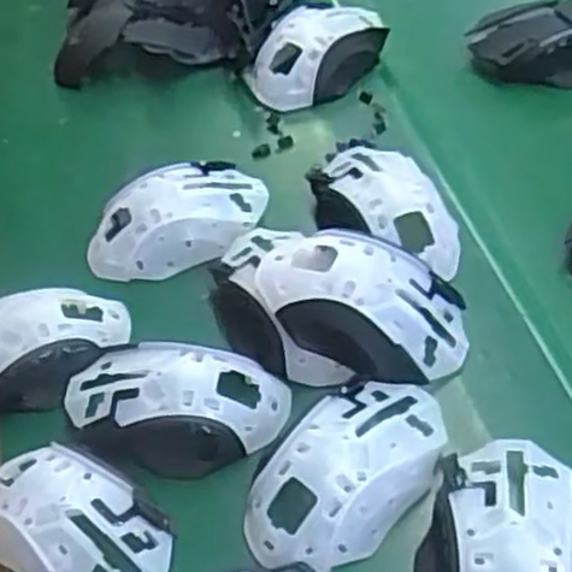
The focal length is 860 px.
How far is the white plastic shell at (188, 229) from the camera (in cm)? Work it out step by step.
Edge pixels: (86, 260), (268, 191)
Physical size ≈ 12.1 cm
Apparent size = √((268 − 86)² + (260 − 191)²) = 195 px
Depth = focal length × physical size ÷ apparent size = 860 × 12.1 ÷ 195 = 53.4 cm
